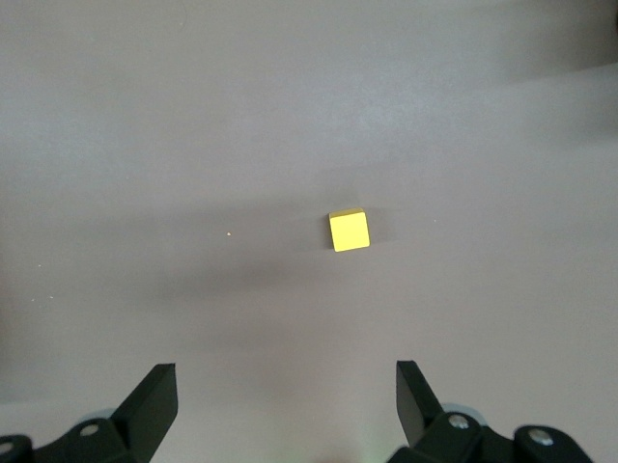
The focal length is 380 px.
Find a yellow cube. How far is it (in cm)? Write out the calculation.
Position in the image: (349, 224)
Endpoints: (346, 209), (352, 248)
Size in the image = sqrt((352 - 346)^2 + (248 - 209)^2) = 39 px
Actual size ≈ 5.8 cm
Depth = focal length * actual size / size in the image = 380 * 5.8 / 39 = 56.5 cm
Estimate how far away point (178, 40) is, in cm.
52.1
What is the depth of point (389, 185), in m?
0.556
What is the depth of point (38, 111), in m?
0.549
